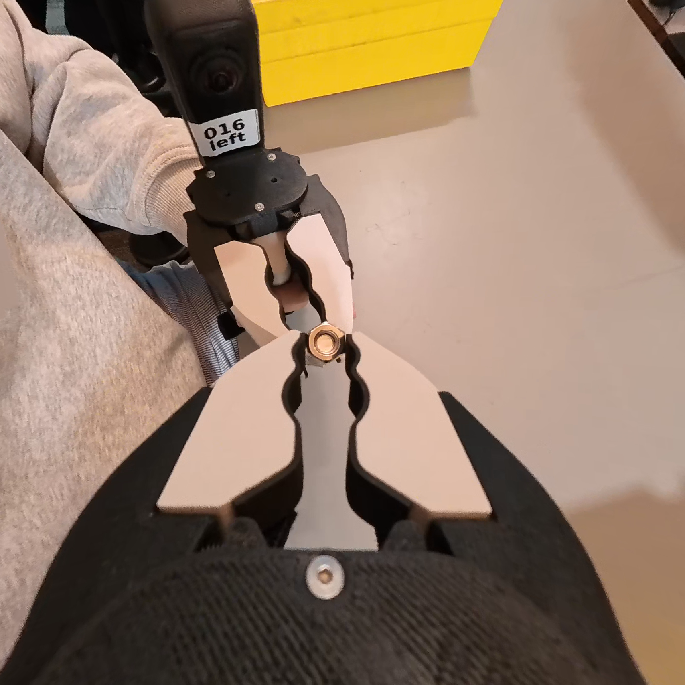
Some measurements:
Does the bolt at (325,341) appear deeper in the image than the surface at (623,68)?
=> No.
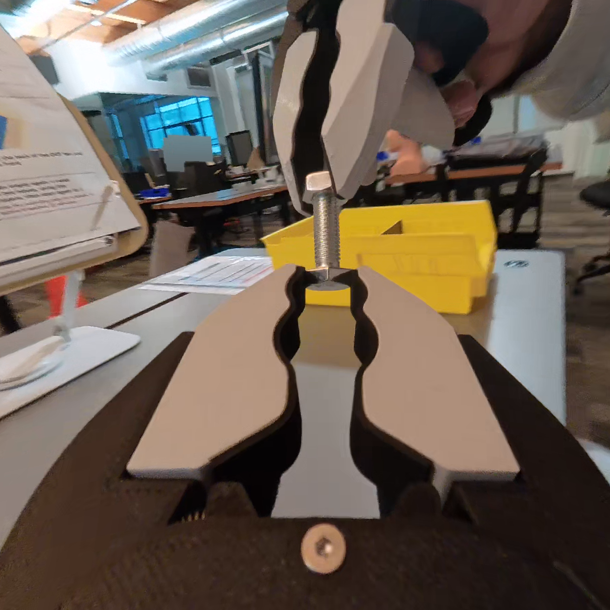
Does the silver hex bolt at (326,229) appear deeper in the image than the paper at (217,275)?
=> No.
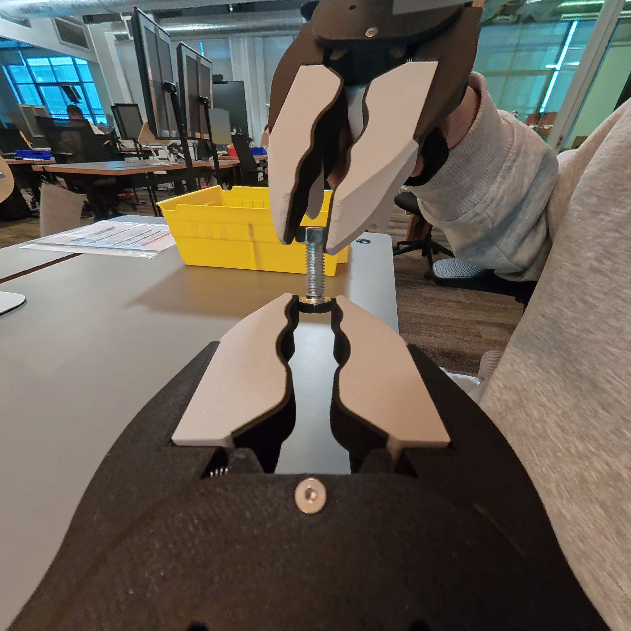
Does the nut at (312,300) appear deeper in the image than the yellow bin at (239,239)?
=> No.
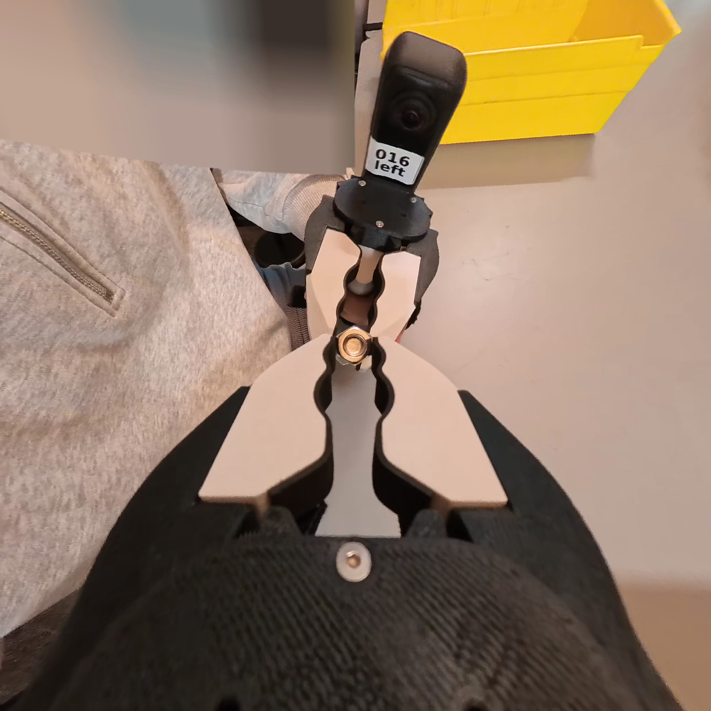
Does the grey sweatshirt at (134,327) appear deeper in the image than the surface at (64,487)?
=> Yes.
